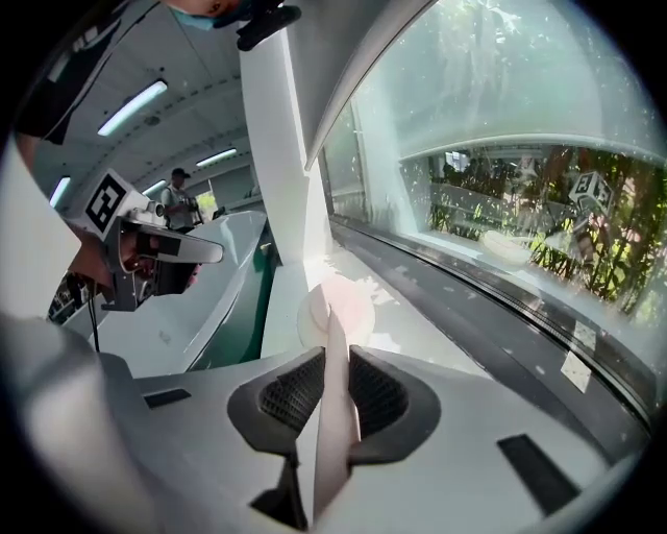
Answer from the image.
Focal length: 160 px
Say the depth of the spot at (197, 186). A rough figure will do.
433 cm

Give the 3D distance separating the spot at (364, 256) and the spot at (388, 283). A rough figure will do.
13 cm

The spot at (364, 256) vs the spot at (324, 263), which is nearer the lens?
the spot at (364, 256)

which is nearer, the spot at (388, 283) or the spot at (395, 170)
the spot at (388, 283)

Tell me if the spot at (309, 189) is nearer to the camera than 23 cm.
no

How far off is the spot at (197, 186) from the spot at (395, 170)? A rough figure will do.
700 cm

